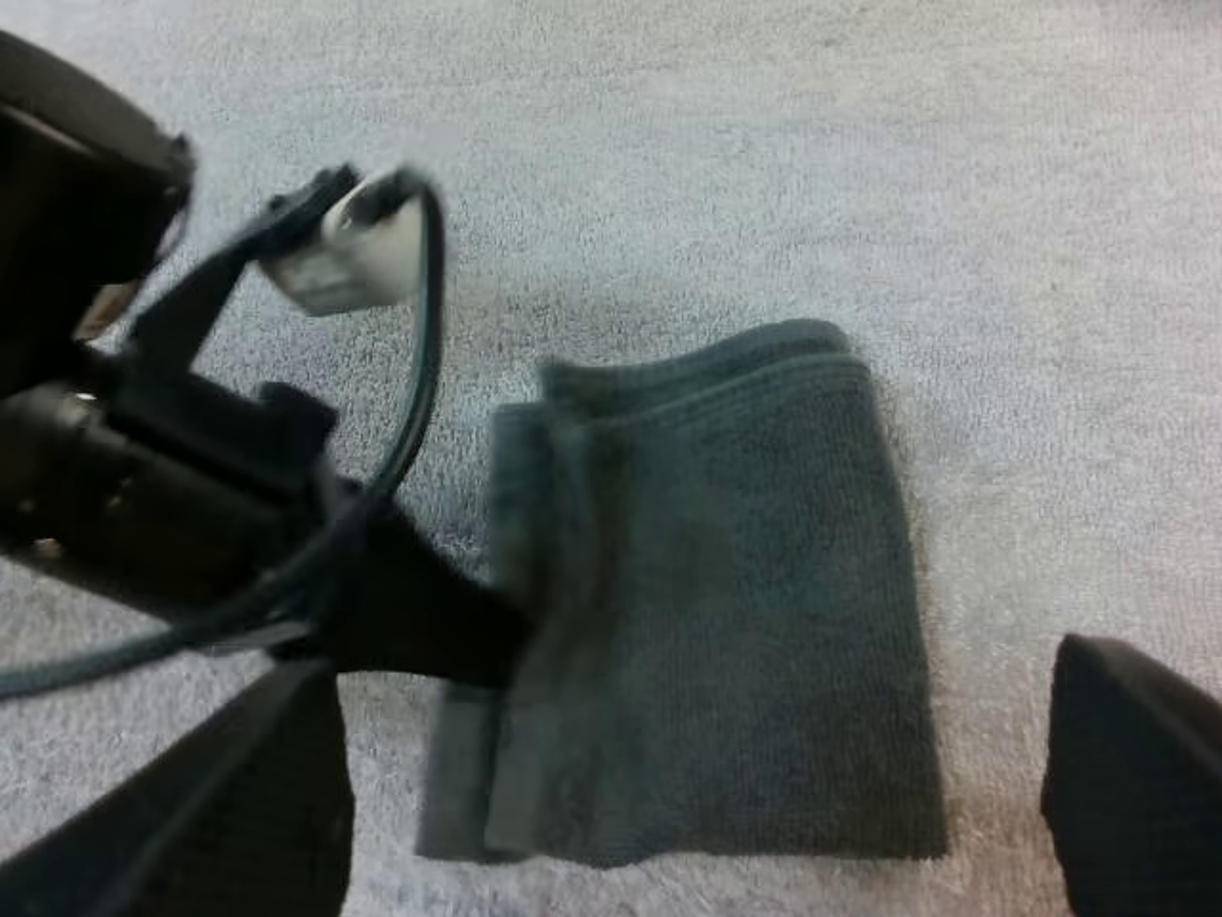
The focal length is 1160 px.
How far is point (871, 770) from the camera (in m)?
0.331
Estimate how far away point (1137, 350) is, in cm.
35.9
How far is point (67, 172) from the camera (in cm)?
23.8
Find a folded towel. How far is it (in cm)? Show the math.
Pixel: (745, 595)
Edges: (670, 357), (682, 850)
Apparent size = √((682 − 670)² + (850 − 357)²) = 493 px
Physical size ≈ 16.1 cm
Depth = focal length × physical size ÷ apparent size = 1160 × 16.1 ÷ 493 = 37.9 cm
